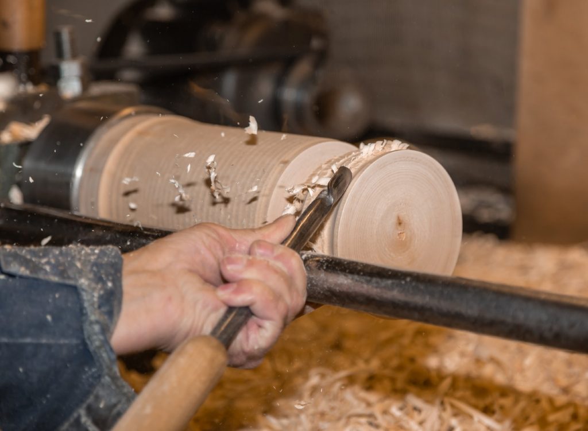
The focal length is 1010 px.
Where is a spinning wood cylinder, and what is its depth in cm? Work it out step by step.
Position in the image: (259, 182)
Edges: (82, 159), (459, 217)
Size in pixels = sqrt((459 - 82)^2 + (217 - 159)^2) = 381 px
Physical size ≈ 19.0 cm
Distance = focal length * physical size / size in pixels = 1010 * 19.0 / 381 = 50.4 cm
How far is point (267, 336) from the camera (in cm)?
41.0
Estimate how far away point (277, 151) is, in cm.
50.2
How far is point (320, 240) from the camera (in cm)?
47.2
